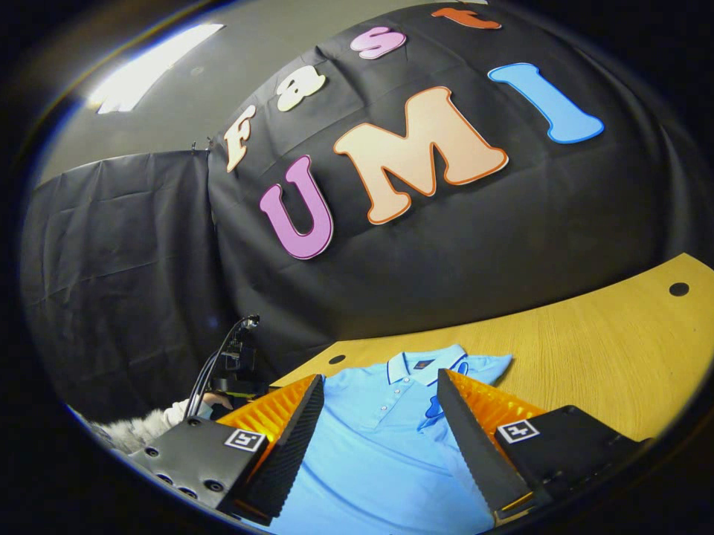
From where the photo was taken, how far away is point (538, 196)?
362mm

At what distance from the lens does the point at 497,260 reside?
0.45 metres

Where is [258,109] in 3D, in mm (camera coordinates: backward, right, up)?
(-646, -389, 676)

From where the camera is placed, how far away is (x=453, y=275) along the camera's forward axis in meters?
0.52

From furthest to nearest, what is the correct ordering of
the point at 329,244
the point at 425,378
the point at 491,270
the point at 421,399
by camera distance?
the point at 329,244, the point at 491,270, the point at 425,378, the point at 421,399

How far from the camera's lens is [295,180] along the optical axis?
25.35 inches

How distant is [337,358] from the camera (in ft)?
2.05

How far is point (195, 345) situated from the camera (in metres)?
0.69

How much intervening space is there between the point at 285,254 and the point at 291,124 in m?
0.49

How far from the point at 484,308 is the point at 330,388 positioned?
41.2 centimetres

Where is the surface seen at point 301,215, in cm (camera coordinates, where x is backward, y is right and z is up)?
(-67.4, -16.5, 17.2)

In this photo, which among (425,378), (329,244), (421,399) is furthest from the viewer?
(329,244)

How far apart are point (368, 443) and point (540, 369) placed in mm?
273

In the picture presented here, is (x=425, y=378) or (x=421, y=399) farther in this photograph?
(x=425, y=378)

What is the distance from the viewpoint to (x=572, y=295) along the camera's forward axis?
36.2cm

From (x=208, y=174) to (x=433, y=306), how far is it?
1.11 meters

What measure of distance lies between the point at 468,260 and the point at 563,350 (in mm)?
305

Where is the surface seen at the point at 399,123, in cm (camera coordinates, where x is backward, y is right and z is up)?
(-47.5, 9.5, 40.0)

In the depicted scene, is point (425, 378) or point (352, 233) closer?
point (425, 378)

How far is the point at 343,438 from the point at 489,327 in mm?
388

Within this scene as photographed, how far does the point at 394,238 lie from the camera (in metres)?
0.57

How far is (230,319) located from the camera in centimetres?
86.8

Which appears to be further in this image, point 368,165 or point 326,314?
point 326,314
